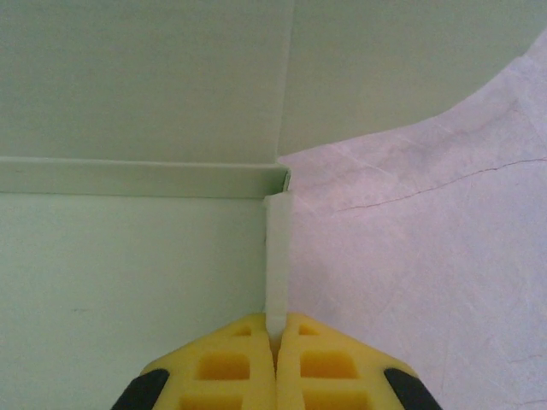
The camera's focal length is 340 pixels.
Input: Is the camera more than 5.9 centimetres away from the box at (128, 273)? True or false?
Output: true
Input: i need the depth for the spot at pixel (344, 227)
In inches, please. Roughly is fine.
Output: 5
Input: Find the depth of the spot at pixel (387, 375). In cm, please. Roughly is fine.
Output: 6
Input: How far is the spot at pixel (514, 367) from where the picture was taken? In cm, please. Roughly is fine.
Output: 12
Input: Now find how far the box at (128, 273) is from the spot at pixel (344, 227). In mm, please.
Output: 77
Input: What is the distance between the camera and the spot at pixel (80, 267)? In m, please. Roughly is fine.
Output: 0.12
